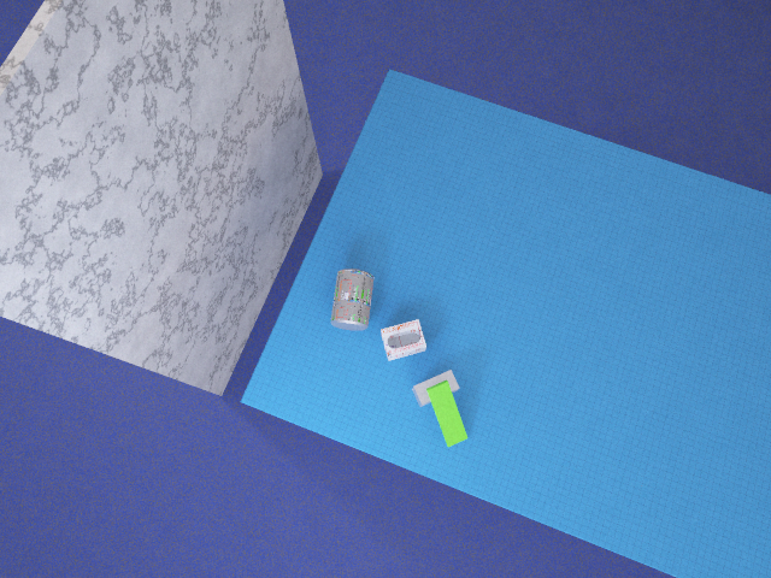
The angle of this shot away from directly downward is 16°.
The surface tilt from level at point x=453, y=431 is 35°.
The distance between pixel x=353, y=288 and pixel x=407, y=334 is 0.14 meters.
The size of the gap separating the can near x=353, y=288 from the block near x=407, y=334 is 0.03 meters.
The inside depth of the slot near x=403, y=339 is 0.03 meters.
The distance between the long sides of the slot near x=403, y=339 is 0.03 meters.
